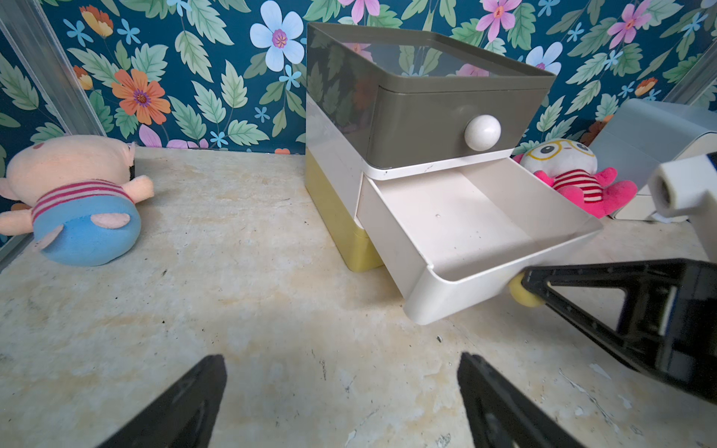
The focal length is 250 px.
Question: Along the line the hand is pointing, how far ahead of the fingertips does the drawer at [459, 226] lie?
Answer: Around 0.192 meters forward.

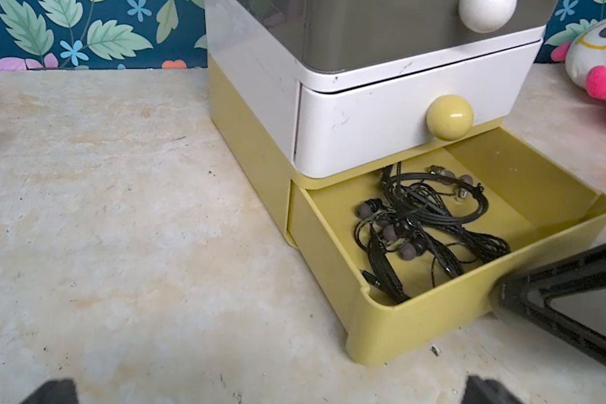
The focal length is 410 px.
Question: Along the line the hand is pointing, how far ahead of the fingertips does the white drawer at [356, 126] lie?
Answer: Around 0.177 meters forward.

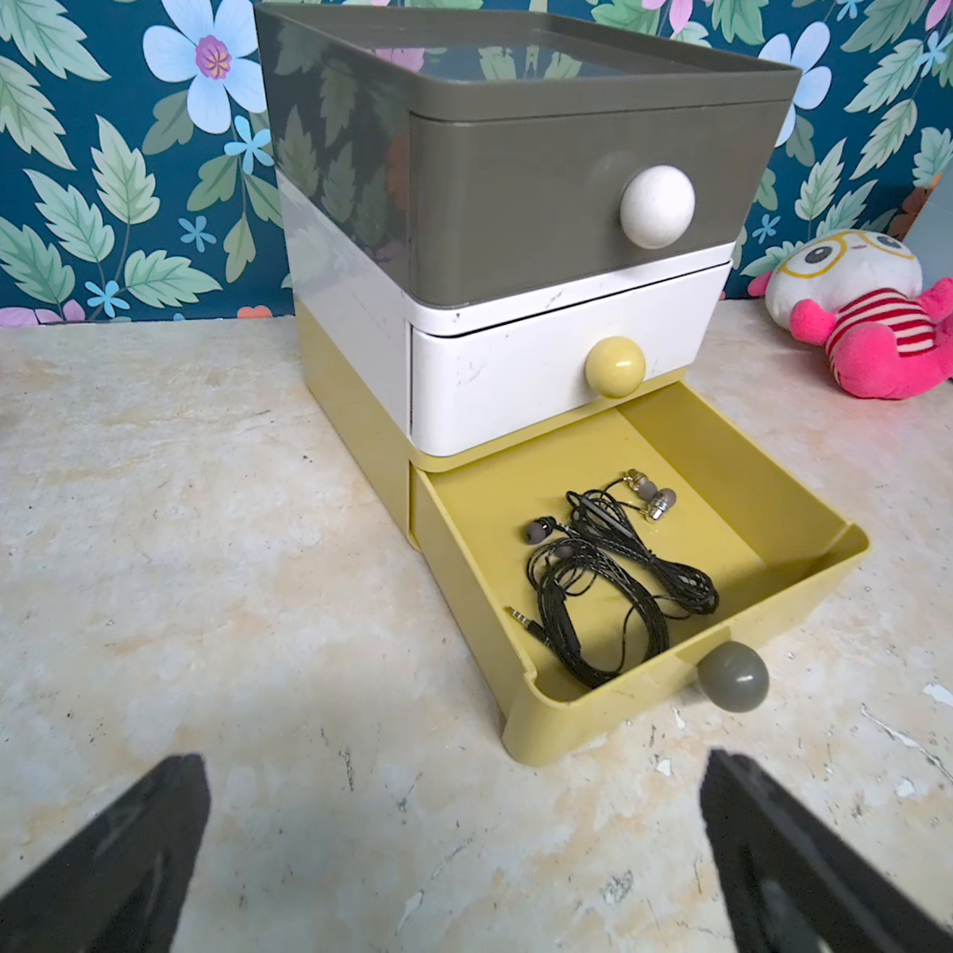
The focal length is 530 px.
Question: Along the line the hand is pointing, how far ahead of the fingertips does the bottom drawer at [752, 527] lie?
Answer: Around 0.215 meters forward.

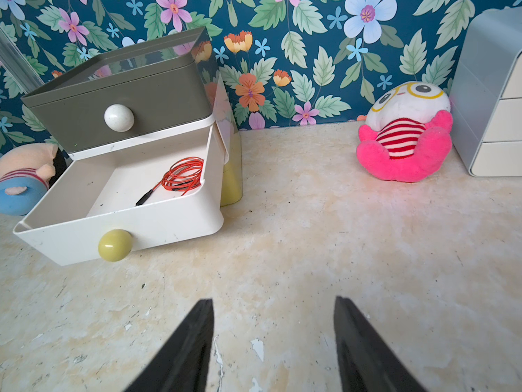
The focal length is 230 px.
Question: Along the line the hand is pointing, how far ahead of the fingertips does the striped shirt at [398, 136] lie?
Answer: Around 0.261 meters forward.

